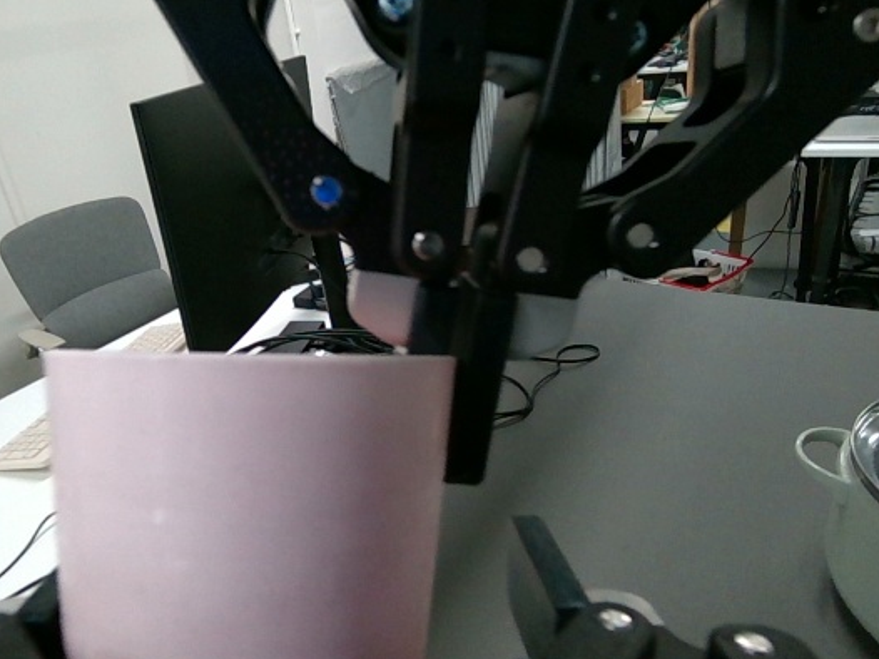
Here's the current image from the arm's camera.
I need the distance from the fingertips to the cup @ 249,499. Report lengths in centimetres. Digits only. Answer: 8.1
